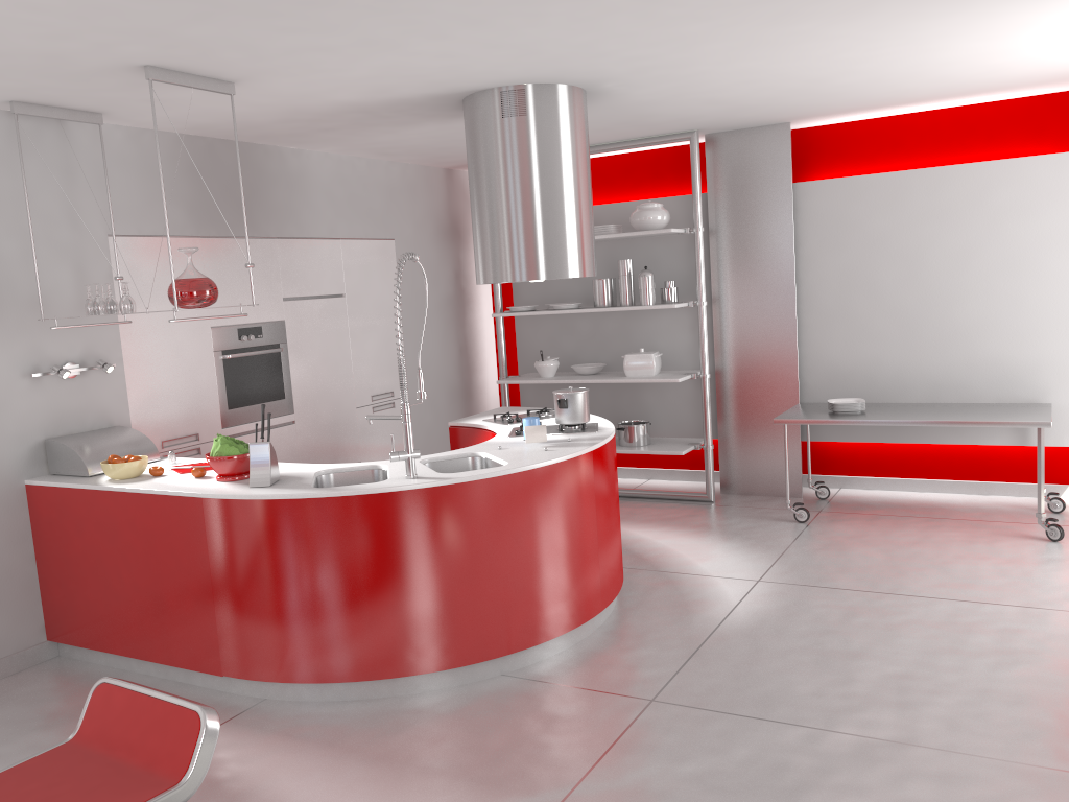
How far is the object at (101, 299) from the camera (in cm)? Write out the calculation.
Endpoints: (100, 284), (100, 315)
Actual size ≈ 14.0 cm
Apparent size = 315 - 284 = 31 px
Focal length ≈ 930 px
Distance from the camera = focal length × actual size / apparent size = 930 × 14.0 / 31 = 420.0 cm
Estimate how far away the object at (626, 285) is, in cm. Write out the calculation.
Endpoints: (625, 258), (627, 306)
Actual size ≈ 34.0 cm
Apparent size = √((627 - 625)² + (306 - 258)²) = 48 px
Distance from the camera = focal length × actual size / apparent size = 930 × 34.0 / 48 = 658.8 cm
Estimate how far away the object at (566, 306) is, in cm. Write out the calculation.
Endpoints: (548, 306), (581, 305)
Actual size ≈ 23.8 cm
Apparent size = √((581 - 548)² + (306 - 305)²) = 33 px
Distance from the camera = focal length × actual size / apparent size = 930 × 23.8 / 33 = 670.7 cm
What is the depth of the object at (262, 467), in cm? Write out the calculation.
Endpoints: (264, 441), (264, 487)
Actual size ≈ 19.0 cm
Apparent size = 487 - 441 = 46 px
Distance from the camera = focal length × actual size / apparent size = 930 × 19.0 / 46 = 384.1 cm
